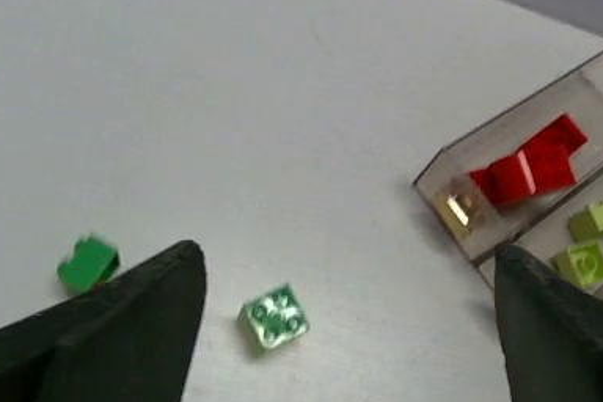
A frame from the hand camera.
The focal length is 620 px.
- Does the dark green lego at (93, 261) lie on the left-hand or right-hand side of the gripper?
- Left.
- Estimate how much forward motion is left before the fingertips draw level with the dark green lego at (93, 261). Measure in centimetres.
- 11.6 cm.
